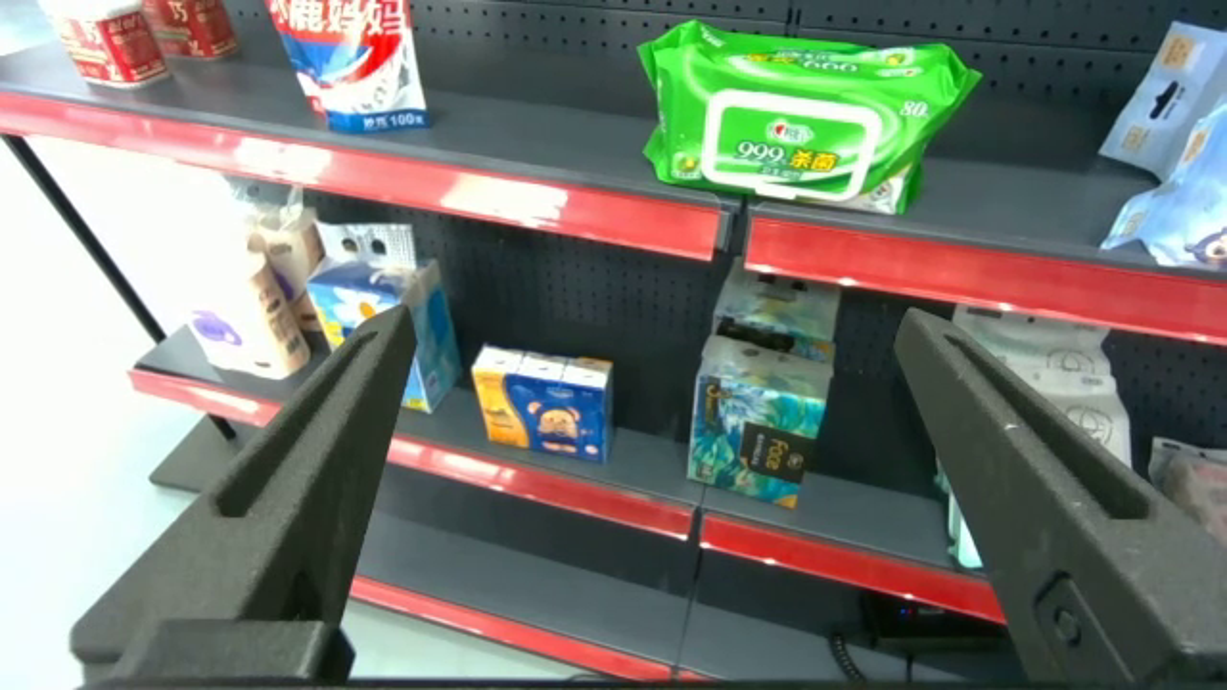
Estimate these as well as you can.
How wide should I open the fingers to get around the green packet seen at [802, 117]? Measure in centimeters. Best guess: 11.0 centimeters.
